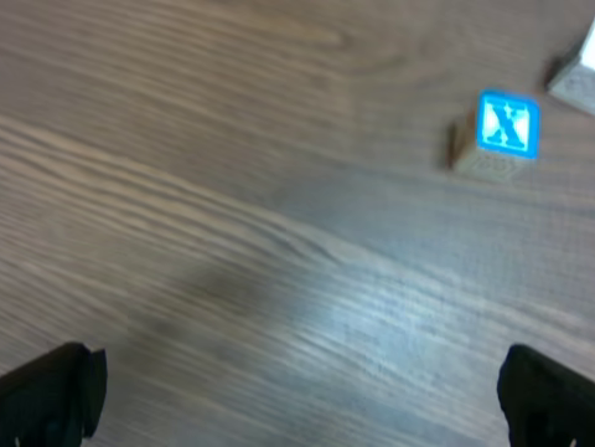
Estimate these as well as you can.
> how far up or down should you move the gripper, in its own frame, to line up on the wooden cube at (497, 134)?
Shift 2.5cm up.
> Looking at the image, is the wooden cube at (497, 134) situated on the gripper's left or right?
Right for the wooden cube at (497, 134).
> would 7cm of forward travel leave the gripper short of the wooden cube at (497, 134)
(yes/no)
yes
